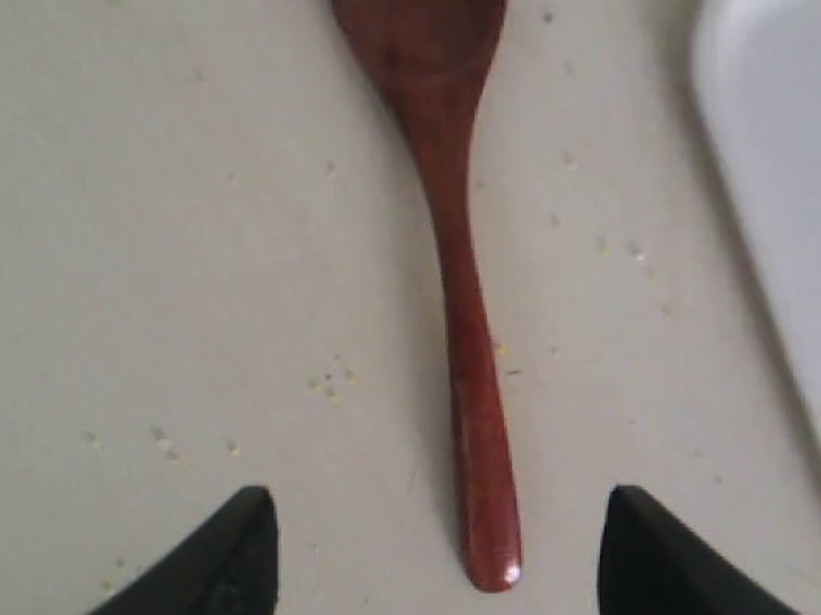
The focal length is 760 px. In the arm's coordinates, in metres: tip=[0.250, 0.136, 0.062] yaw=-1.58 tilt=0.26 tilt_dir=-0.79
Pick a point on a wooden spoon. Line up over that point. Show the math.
Wooden spoon: pixel (424, 50)
Where the gripper would land: (386, 416)
Offset right in the image ≈ 0.007 m
Offset up in the image ≈ 0.086 m
Image right, in the arm's axes = (cos(yaw), sin(yaw)) = (cos(-1.58), sin(-1.58)) = (-0.009, -1.000)
Image up, in the arm's axes = (-sin(yaw), cos(yaw)) = (1.000, -0.009)
Move = offset right · image right + offset up · image up = 0.007 · (-0.009, -1.000) + 0.086 · (1.000, -0.009) = (0.086, -0.008) m
New position = tip + move = (0.250, 0.136) + (0.086, -0.008) = (0.336, 0.128) m
Length of the move = √(0.086² + (-0.008)²) = 0.086 m
Lined up before the move (within 0.02 m)? 0.086 ≥ 0.02, so no
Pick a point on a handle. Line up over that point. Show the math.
Handle: pixel (486, 482)
Where the gripper would land: (386, 416)
Offset right in the image ≈ 0.024 m
Offset up in the image ≈ -0.015 m
Image right, in the arm's axes = (cos(yaw), sin(yaw)) = (cos(-1.58), sin(-1.58)) = (-0.009, -1.000)
Image up, in the arm's axes = (-sin(yaw), cos(yaw)) = (1.000, -0.009)
Move = offset right · image right + offset up · image up = 0.024 · (-0.009, -1.000) + (-0.015) · (1.000, -0.009) = (-0.015, -0.024) m
New position = tip + move = (0.250, 0.136) + (-0.015, -0.024) = (0.235, 0.112) m
Length of the move = √((-0.015)² + (-0.024)²) = 0.028 m
Lined up before the move (within 0.02 m)? 0.028 ≥ 0.02, so no
